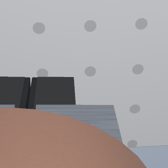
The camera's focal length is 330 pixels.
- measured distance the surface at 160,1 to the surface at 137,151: 118.9cm
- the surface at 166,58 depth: 21.5cm
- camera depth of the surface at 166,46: 21.0cm
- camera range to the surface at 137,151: 132.9cm
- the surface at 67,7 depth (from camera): 19.3cm
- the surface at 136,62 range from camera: 21.5cm
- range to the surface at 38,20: 19.5cm
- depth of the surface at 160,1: 19.5cm
